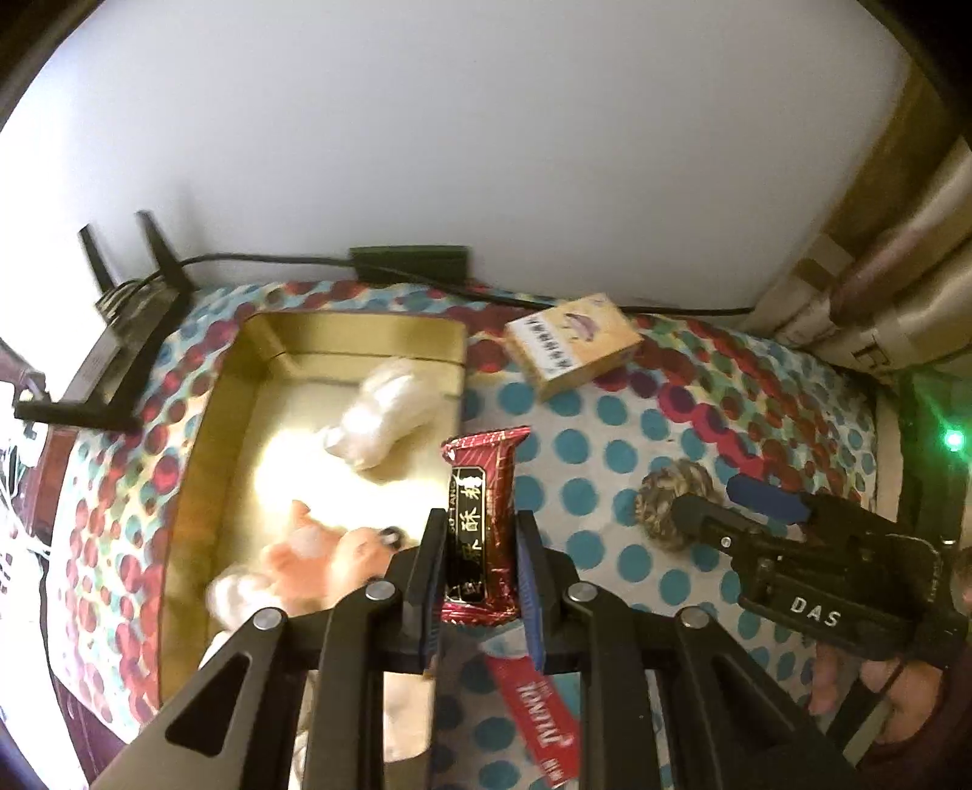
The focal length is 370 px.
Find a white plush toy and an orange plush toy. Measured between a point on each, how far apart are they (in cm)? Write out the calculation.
White plush toy: at (383, 420), depth ≈ 19.8 cm
Orange plush toy: at (316, 552), depth ≈ 15.7 cm
Offset in the image plane ≈ 6.7 cm
Depth offset = 19.8 - 15.7 = 4.1 cm
Total distance = √(offset in the image plane² + depth offset²) = √(6.7² + 4.1²) = 7.9 cm
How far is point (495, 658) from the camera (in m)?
0.180
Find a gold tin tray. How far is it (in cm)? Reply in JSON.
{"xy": [256, 377], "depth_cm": 23.3}
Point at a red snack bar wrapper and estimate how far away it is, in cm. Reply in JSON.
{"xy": [482, 485], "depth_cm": 11.2}
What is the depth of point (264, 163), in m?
0.191
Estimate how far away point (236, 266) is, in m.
0.271
